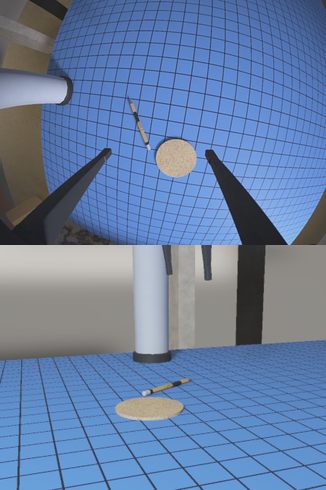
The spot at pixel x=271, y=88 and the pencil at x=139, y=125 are 33.5 cm apart.
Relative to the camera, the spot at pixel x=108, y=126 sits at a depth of 32.8 cm.
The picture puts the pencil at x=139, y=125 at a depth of 30.8 cm.
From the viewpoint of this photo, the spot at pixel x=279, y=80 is 25.7 cm away.
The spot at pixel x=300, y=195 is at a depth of 26.2 cm.
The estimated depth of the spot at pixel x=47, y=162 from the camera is 38.1 cm.
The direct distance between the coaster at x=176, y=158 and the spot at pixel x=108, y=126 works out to 18.2 cm.
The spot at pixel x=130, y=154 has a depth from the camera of 32.5 cm.
